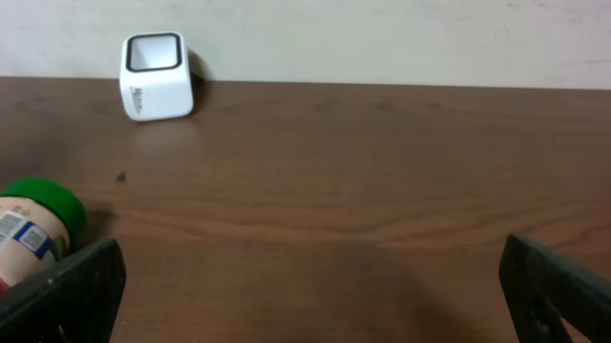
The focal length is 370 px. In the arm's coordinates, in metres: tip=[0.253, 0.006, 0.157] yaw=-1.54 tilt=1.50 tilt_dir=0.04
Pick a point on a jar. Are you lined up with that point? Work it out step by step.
Jar: pixel (20, 231)
Spot straight below the gripper: below the image
Offset right in the image ~ -0.199 m
Offset up in the image ~ 0.121 m
Image right, in the arm's axes = (cos(yaw), sin(yaw)) = (cos(-1.54), sin(-1.54)) = (0.031, -1.000)
Image up, in the arm's axes = (-sin(yaw), cos(yaw)) = (1.000, 0.031)
Move = offset right * image right + offset up * image up = -0.199 * (0.031, -1.000) + 0.121 * (1.000, 0.031) = (0.115, 0.203) m
Goal = tip + move = (0.253, 0.006) + (0.115, 0.203) = (0.368, 0.209) m
Length of the move = sqrt(0.115**2 + 0.203**2) = 0.233 m
Lined up (within 0.02 m)? 0.233 >= 0.02, so no
